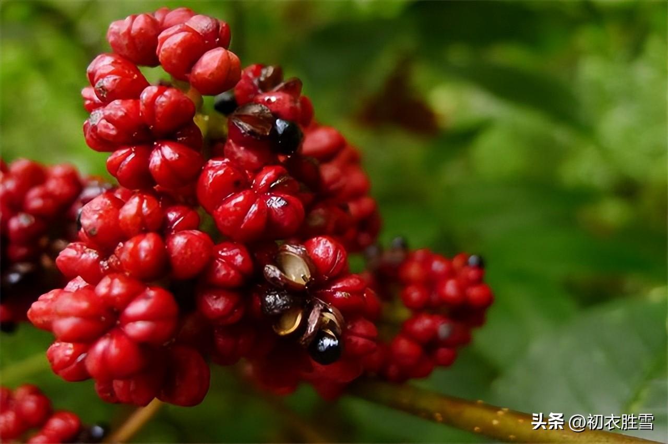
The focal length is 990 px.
The breadth of the red berry cluster near (245, 238) is about 0.042 m.
